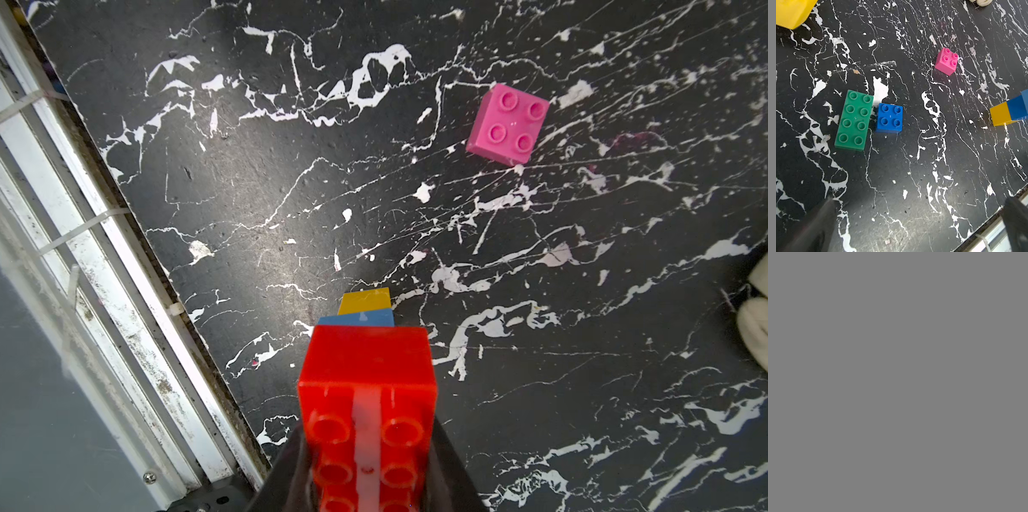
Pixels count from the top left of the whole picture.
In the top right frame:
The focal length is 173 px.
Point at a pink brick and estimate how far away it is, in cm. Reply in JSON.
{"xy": [946, 61], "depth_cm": 28.1}
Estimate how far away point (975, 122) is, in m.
0.299
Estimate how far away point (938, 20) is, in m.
0.335
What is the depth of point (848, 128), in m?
0.194
